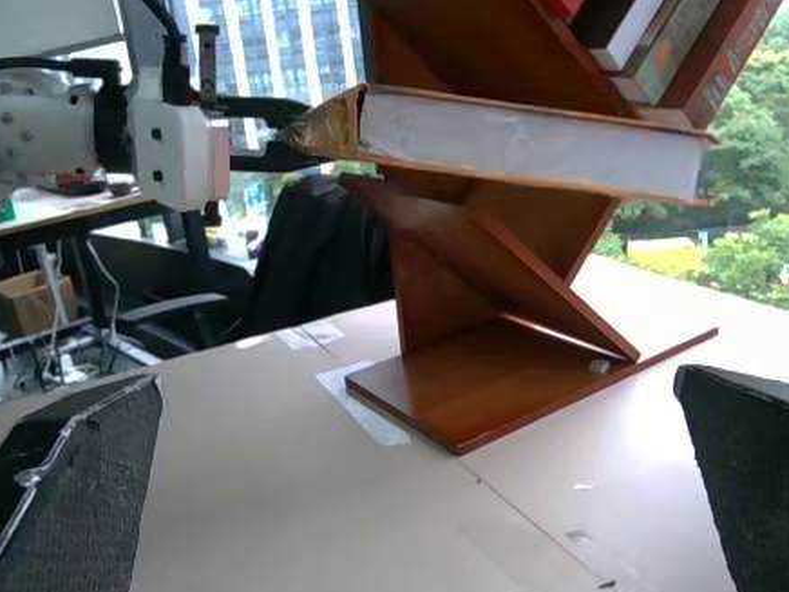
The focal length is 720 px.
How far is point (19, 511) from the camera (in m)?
0.064
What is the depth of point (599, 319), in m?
0.542
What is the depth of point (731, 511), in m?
0.088
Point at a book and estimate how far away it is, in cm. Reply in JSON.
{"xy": [415, 129], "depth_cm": 34.3}
